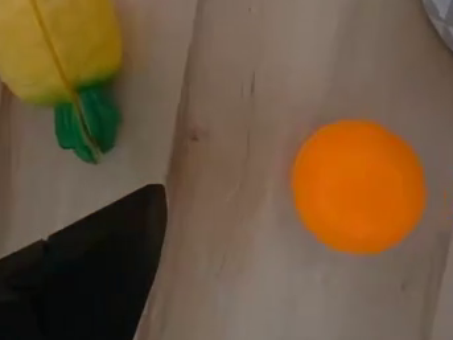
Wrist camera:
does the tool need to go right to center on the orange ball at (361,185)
yes
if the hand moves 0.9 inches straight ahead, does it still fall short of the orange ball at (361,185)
yes
